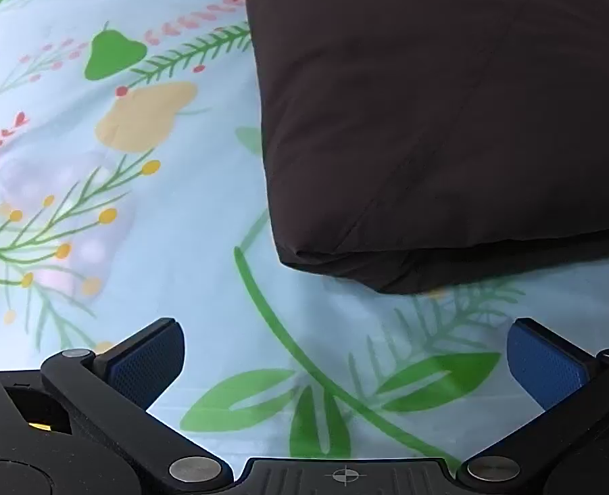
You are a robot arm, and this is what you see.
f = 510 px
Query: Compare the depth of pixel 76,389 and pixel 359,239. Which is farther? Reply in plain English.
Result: From the camera's viewpoint, the farther of pixel 76,389 and pixel 359,239 is pixel 359,239.
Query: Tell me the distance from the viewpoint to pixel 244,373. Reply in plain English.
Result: Pixel 244,373 sits 207 mm from the camera.
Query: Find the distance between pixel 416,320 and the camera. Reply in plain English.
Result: In this image, the depth of pixel 416,320 is roughly 211 mm.
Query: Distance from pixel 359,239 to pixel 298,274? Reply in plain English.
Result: In the real scene, pixel 298,274 and pixel 359,239 are separated by 55 mm, point to point.
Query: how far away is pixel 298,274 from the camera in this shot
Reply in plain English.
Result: The photo places pixel 298,274 at a depth of 231 mm.
